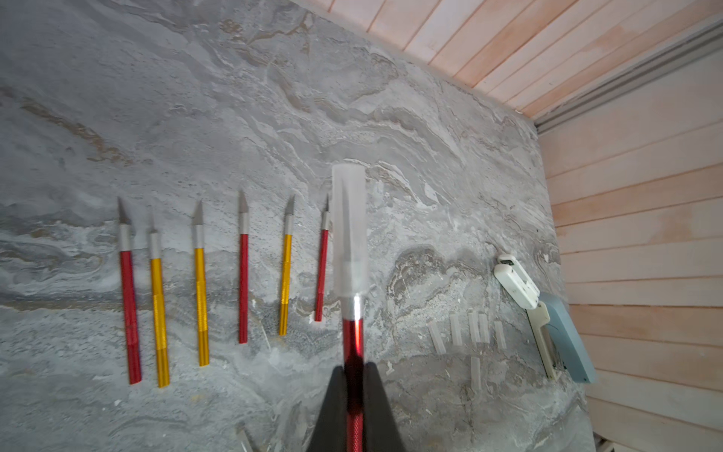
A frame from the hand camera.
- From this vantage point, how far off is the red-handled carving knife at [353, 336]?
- about 0.082m
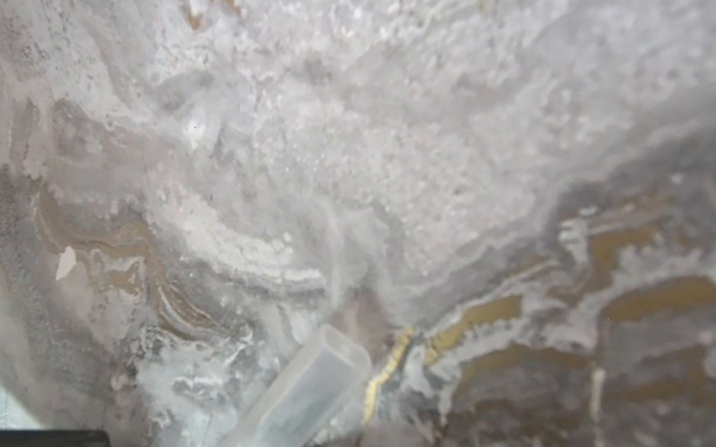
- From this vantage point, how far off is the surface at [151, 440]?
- about 0.114m
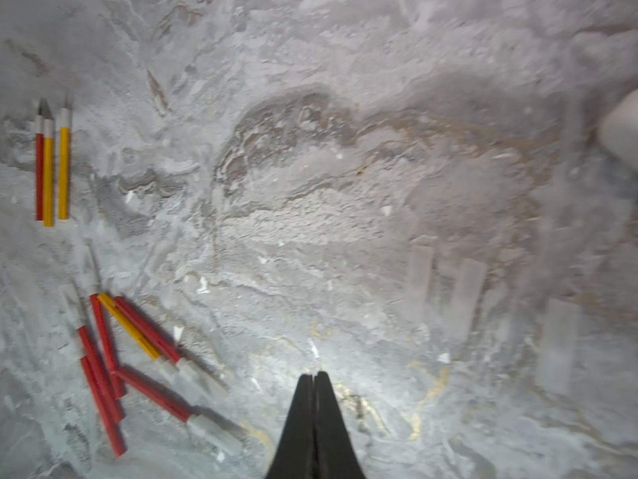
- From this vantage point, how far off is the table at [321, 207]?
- about 0.187m
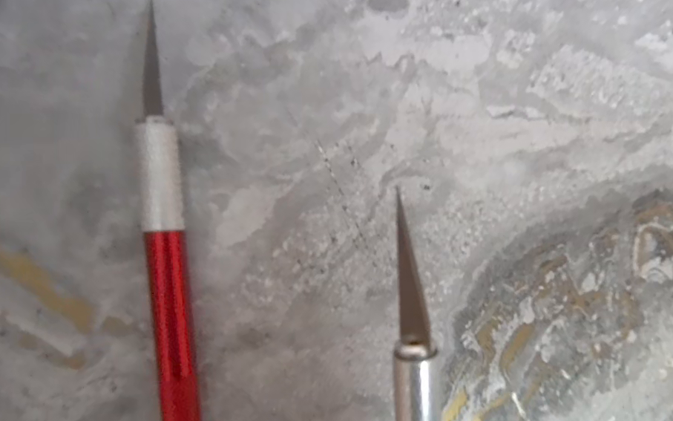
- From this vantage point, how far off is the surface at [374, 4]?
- about 0.120m
